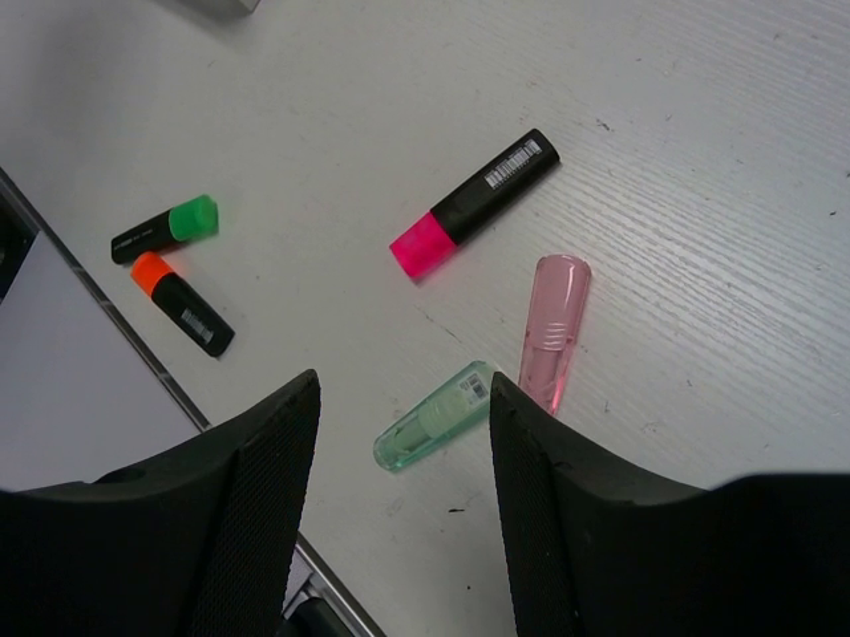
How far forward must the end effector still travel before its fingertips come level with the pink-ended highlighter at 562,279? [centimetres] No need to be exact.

About 10 centimetres along the axis.

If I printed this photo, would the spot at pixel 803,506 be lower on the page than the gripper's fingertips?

Yes.

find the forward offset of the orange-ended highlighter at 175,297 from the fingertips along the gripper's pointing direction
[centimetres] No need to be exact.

17 centimetres.

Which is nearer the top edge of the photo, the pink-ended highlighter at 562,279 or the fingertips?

The pink-ended highlighter at 562,279 is closer to the top edge than the fingertips.

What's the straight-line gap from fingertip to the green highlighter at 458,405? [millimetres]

129 millimetres from the fingertips.

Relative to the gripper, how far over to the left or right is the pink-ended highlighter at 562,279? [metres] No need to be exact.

0.07 metres to the right to line up with the pink-ended highlighter at 562,279.

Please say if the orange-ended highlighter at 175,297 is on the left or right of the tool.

From what I can see, left.

